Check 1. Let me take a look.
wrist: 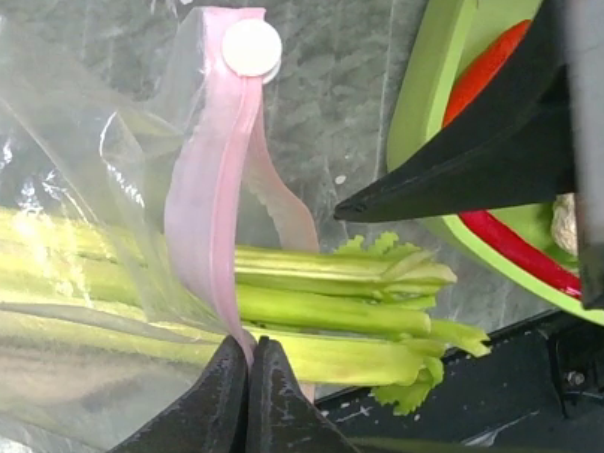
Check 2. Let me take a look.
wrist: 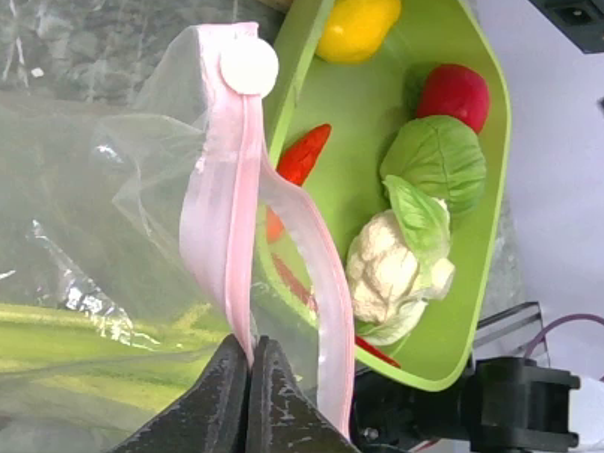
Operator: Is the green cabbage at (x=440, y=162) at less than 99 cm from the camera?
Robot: yes
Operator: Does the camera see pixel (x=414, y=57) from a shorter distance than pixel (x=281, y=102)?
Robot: no
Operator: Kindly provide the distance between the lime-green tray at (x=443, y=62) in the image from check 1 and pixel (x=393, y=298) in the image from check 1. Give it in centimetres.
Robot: 15.1
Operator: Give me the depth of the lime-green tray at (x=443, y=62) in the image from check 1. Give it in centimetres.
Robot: 35.8
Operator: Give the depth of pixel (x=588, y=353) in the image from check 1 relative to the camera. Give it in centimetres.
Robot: 50.5
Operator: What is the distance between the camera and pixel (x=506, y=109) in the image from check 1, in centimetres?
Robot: 16.3
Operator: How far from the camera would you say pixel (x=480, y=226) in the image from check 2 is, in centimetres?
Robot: 62.8
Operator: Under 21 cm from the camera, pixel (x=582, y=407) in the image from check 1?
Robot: no
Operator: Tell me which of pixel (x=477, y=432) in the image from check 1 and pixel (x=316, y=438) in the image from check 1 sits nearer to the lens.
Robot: pixel (x=316, y=438) in the image from check 1
